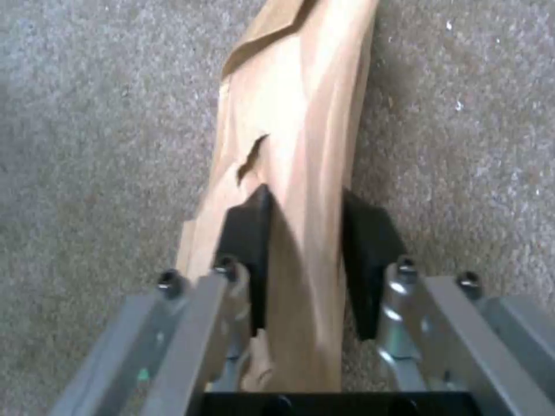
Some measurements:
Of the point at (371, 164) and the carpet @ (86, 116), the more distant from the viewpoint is the carpet @ (86, 116).
